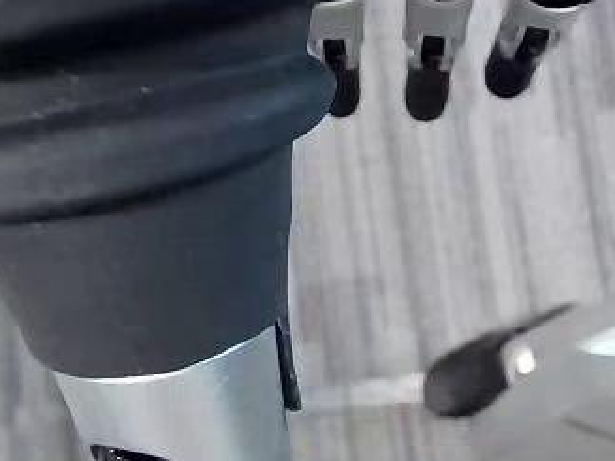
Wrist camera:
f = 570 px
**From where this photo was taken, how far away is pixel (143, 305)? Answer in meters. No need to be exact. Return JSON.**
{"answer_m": 0.05}

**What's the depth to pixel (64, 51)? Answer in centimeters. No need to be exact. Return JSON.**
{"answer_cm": 5}

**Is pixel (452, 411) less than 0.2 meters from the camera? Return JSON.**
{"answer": false}

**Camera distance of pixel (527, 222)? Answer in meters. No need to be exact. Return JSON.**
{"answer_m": 0.57}

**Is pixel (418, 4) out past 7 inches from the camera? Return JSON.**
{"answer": false}

